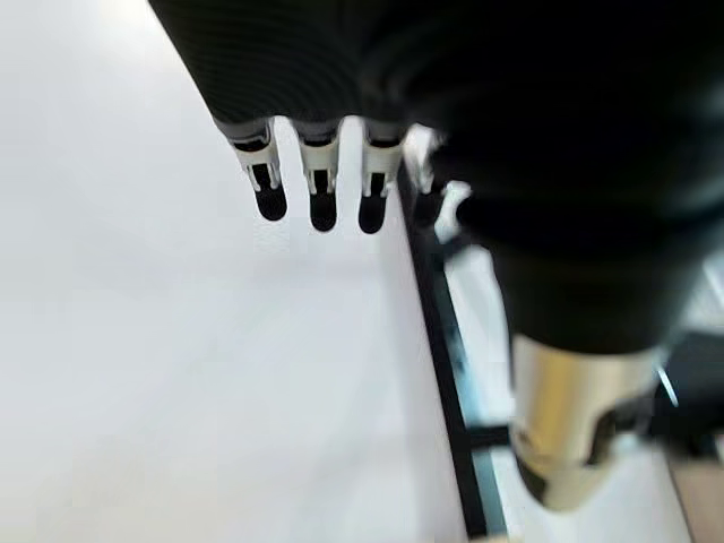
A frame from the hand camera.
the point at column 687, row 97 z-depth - 4 cm
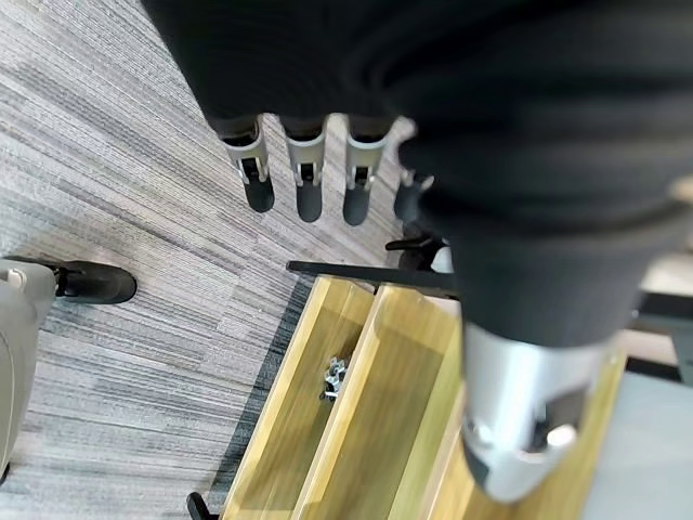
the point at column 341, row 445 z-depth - 54 cm
